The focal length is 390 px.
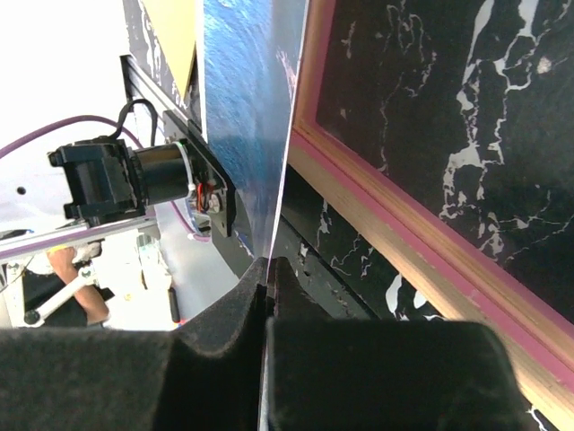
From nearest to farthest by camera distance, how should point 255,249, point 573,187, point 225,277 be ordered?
point 573,187 < point 255,249 < point 225,277

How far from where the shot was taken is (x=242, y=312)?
0.293 ft

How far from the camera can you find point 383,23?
16.5 centimetres

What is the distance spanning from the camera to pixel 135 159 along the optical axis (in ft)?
1.309

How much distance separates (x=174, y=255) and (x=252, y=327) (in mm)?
645

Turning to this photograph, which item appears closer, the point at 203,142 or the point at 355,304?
the point at 355,304

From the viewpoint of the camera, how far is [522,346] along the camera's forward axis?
128 millimetres

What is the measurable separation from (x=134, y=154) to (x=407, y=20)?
324 millimetres

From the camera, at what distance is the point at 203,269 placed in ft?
1.765

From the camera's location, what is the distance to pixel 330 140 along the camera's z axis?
21.2 centimetres

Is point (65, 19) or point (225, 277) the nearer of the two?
point (225, 277)

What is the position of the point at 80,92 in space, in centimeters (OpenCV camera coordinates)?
(-33.0, -19.5, 62.1)

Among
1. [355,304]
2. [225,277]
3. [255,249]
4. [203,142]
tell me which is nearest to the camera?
[355,304]

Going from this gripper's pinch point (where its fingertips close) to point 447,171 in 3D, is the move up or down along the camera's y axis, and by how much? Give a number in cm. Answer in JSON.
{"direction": "up", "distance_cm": 3.7}

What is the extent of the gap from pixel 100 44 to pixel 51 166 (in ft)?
1.141

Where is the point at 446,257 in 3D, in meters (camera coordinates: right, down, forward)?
(0.063, 0.017, 0.153)

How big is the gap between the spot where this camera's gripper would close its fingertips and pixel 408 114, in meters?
0.087

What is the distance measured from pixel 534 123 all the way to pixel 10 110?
689 millimetres

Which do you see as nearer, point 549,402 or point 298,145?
point 549,402

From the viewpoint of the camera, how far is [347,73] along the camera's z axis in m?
0.191

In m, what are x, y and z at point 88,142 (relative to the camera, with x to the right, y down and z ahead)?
(-0.193, -0.071, 0.377)

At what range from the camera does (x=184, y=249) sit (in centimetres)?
61.0

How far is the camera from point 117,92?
2.131ft

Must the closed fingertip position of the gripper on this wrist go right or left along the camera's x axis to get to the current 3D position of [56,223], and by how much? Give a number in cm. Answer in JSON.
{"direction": "left", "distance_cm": 19.9}

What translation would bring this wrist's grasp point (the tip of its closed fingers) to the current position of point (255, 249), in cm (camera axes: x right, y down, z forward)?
(-2.1, 1.1, 19.6)

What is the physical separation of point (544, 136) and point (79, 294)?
1.520 meters

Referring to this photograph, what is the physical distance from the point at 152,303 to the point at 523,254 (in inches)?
35.77
